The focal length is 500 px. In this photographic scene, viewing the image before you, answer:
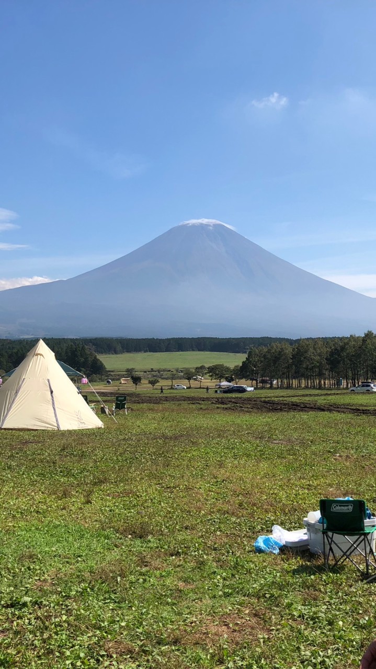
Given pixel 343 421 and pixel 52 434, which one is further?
pixel 343 421

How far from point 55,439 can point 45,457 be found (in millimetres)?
4244

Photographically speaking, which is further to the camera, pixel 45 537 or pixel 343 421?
pixel 343 421

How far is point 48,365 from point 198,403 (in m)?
21.8

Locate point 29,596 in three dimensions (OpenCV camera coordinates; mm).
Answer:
(-2138, 3520, 6703)

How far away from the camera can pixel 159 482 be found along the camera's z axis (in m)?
14.2

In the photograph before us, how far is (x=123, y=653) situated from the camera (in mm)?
5480

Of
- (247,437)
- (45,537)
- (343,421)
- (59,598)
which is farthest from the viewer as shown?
(343,421)

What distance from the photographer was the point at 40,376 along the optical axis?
86.6ft

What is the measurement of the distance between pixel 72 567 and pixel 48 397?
1887 centimetres

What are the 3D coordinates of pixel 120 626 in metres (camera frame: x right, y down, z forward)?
(-0.81, 3.50, 5.97)

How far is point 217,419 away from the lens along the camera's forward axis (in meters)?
31.9

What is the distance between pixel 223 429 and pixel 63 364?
54.0ft

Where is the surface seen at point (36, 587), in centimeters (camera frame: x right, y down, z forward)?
(-215, 359, 707)

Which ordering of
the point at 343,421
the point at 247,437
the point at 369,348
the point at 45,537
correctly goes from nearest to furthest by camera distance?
the point at 45,537 → the point at 247,437 → the point at 343,421 → the point at 369,348

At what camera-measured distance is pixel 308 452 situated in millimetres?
19141

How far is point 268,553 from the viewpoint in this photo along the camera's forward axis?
857 cm

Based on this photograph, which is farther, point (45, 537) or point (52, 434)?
point (52, 434)

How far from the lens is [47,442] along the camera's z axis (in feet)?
71.6

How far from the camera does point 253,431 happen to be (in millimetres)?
25734

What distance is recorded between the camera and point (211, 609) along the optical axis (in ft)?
21.1

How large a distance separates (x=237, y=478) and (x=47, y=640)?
9.48 metres

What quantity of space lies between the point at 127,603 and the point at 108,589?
510mm
